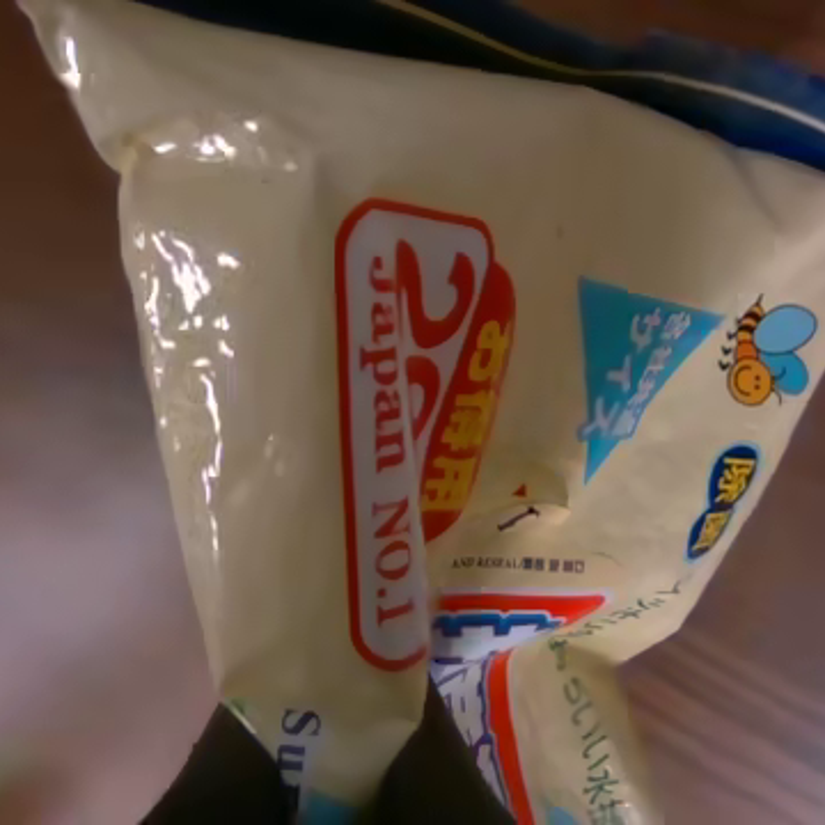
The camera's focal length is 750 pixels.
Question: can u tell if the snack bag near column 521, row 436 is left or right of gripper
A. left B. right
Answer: B.

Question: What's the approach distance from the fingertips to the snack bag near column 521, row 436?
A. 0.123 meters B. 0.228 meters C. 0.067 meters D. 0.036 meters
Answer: D.

